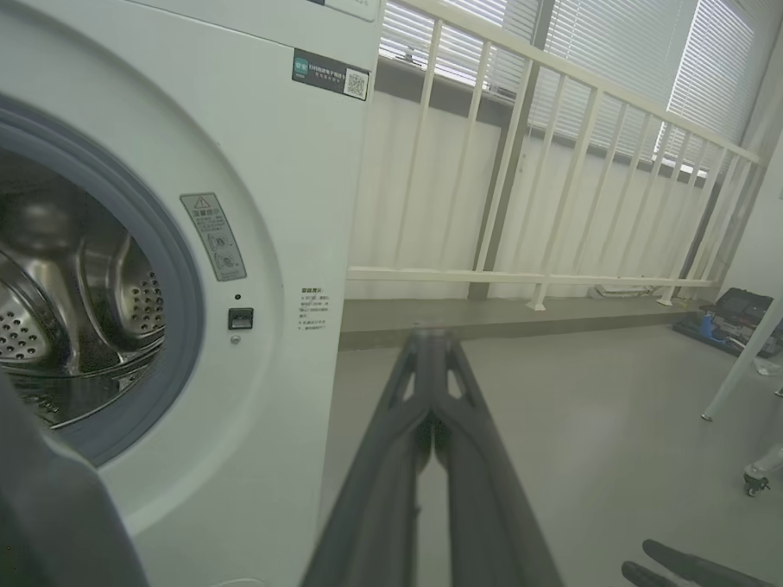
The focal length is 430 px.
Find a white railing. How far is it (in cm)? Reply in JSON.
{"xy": [656, 234], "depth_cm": 208.9}
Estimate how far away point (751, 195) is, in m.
2.336
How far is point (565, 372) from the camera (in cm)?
151.9
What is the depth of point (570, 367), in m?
1.570
